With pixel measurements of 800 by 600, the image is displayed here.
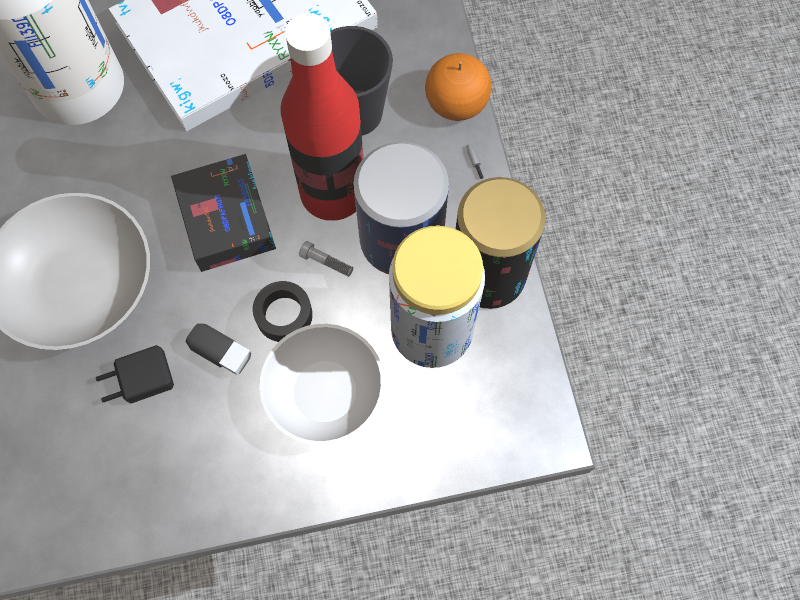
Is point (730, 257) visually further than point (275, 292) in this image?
Yes

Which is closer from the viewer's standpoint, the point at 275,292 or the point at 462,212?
the point at 462,212

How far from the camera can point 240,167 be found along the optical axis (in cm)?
80.6

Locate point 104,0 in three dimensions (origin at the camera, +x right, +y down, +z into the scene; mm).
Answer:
(-291, -294, 903)

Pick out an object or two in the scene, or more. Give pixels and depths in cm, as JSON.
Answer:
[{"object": "plug", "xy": [218, 348], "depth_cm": 75.8}, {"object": "bowl", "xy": [322, 384], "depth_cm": 76.3}]

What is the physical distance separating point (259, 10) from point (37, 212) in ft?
0.916

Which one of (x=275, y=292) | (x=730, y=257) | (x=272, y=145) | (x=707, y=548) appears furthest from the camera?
(x=730, y=257)

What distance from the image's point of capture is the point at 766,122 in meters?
1.558

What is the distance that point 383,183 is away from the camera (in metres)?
0.709

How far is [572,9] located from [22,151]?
1.098m

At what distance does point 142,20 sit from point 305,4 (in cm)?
15.4

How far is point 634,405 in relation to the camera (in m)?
1.389

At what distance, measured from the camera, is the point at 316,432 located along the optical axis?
2.429 feet

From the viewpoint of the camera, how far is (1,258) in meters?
0.784

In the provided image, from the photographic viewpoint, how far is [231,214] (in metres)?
0.790

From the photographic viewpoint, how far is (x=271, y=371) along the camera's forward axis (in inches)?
29.42

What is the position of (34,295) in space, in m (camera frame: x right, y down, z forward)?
(-0.315, -0.004, 0.792)

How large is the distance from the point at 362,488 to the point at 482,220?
0.235m
